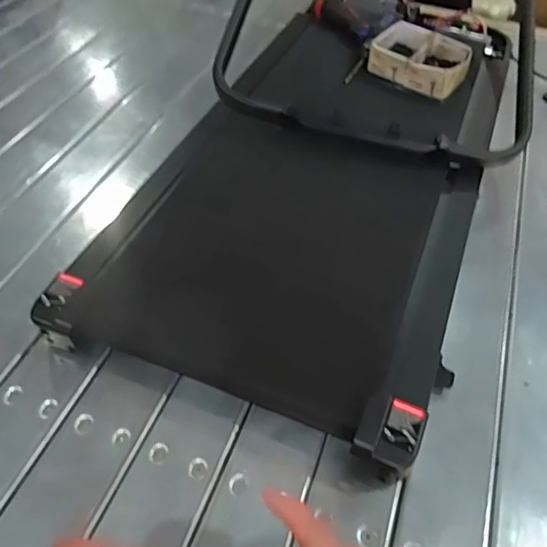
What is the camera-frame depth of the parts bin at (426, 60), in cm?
102.4
